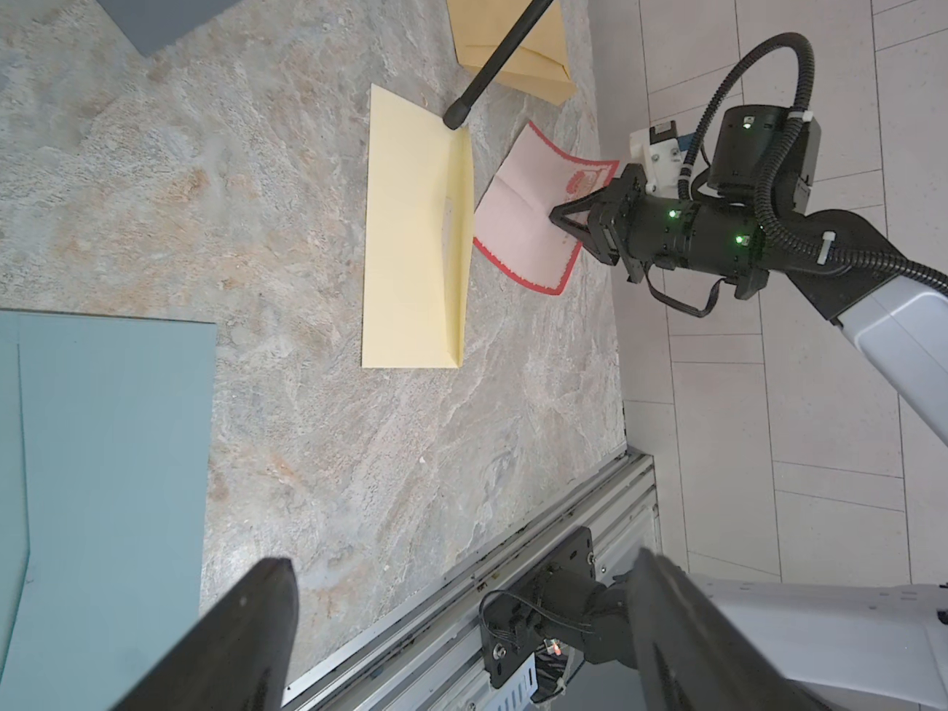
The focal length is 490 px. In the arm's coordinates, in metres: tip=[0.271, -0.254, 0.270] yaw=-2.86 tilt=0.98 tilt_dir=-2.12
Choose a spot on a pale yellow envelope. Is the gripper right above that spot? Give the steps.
Pale yellow envelope: pixel (416, 245)
Where the gripper would land: (118, 438)
Gap right in the picture ≈ 0.208 m
Gap up in the picture ≈ 0.132 m
Picture right, in the arm's axes = (cos(yaw), sin(yaw)) = (cos(-2.86), sin(-2.86)) = (-0.961, -0.278)
Picture up, in the arm's axes = (-sin(yaw), cos(yaw)) = (0.278, -0.961)
Move = gap right · picture right + gap up · picture up = 0.208 · (-0.961, -0.278) + 0.132 · (0.278, -0.961) = (-0.163, -0.185) m
Goal = tip + move = (0.271, -0.254) + (-0.163, -0.185) = (0.108, -0.439) m
Length of the move = √((-0.163)² + (-0.185)²) = 0.247 m
Lined up (within 0.02 m)? 0.247 ≥ 0.02, so no
